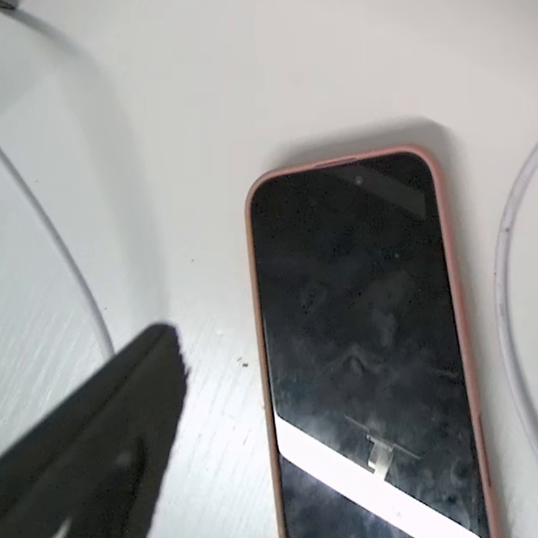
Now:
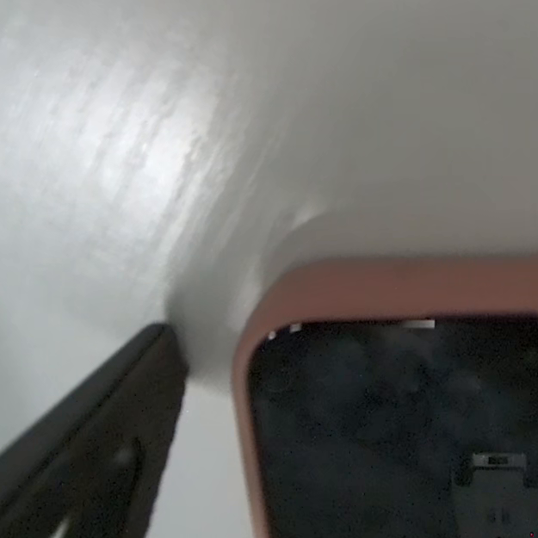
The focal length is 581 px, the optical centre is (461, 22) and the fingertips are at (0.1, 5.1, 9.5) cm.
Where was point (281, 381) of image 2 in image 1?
[264, 207]
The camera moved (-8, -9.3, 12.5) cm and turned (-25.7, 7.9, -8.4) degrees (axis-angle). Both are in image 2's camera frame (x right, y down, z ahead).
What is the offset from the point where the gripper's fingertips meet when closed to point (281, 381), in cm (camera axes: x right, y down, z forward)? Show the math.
In image 1: (264, 207)
Lens distortion: small
Without the rotation = (264, 207) rotated by (25.7, -7.9, 8.4) degrees = (169, -94)
Disparity in y = -94 - 381 = -475 px
Pixels from centre = -94 - 22 = -116 px
Depth = (focal length * move down - pixels from centre * move ahead) / disparity = (581 * (-9.3) - (-116) * 12.5) / (-475) = (-5403.3 - (-1450)) / (-475) = -3953.3 / (-475) = 8.3 cm
Right of the camera ≈ -2.6 cm
Down from the camera ≈ 4.8 cm
From the fingertips = (right, down, depth) - fingertips = (-2.6, 4.8, 8.3) - (0.1, 5.1, 9.5) = (-2.7, -0.3, -1.2) cm
Is that point where the fingertips would close? maybe
